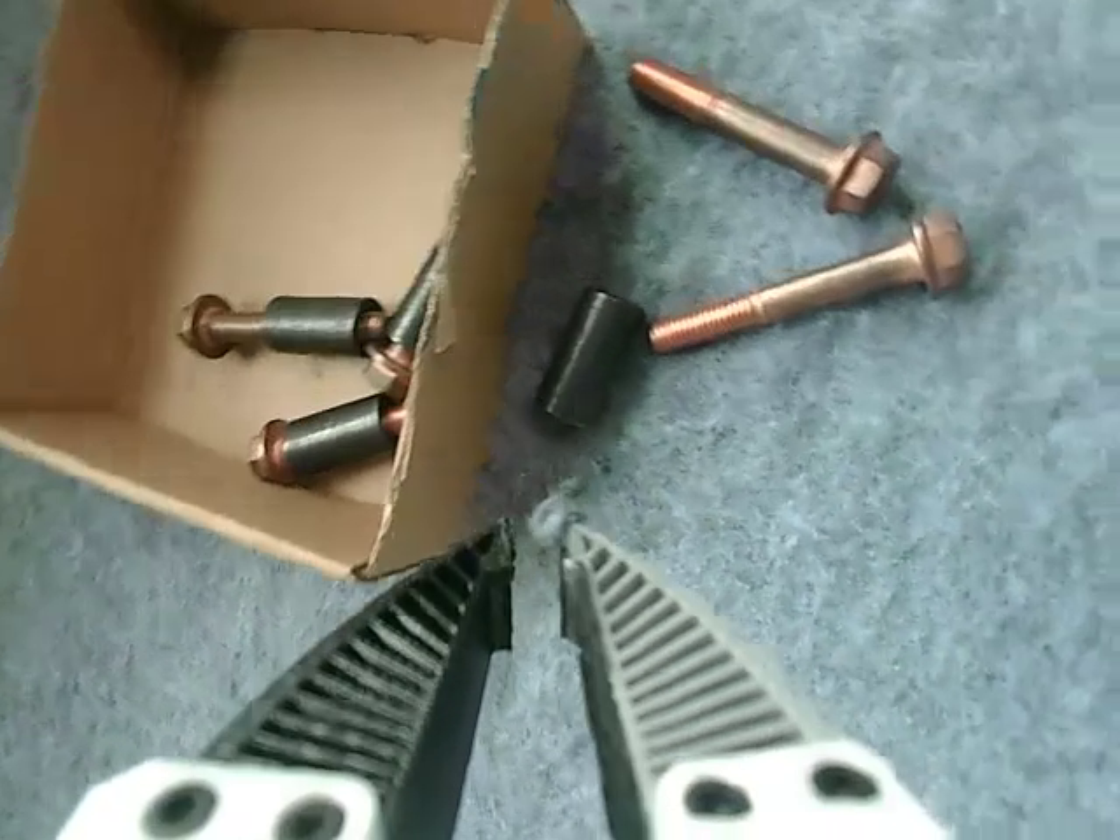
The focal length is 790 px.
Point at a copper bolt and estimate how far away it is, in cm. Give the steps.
Location: (931, 258)
Opposite edges: (709, 342), (964, 241)
Apparent size = √((964 - 709)² + (342 - 241)²) = 274 px
True size ≈ 6.2 cm
Depth = focal length · true size / apparent size = 790 · 6.2 / 274 = 17.9 cm
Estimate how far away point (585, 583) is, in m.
0.113
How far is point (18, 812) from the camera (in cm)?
31.2
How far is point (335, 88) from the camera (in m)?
0.258
